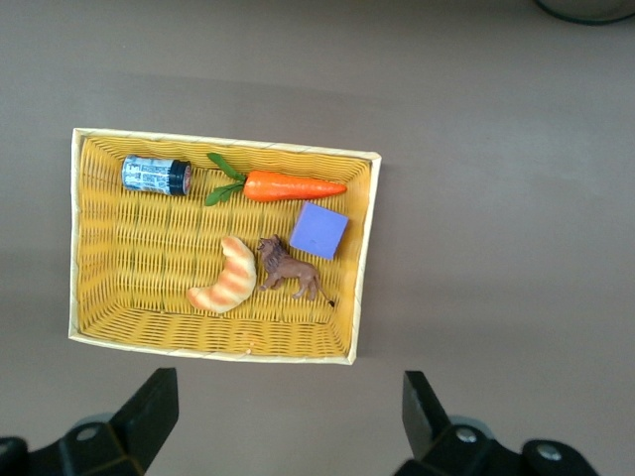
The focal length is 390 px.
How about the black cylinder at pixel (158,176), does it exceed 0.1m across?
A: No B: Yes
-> A
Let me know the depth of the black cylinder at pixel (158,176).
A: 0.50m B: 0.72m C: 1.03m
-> A
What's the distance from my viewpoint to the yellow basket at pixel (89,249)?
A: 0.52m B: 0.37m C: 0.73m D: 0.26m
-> A
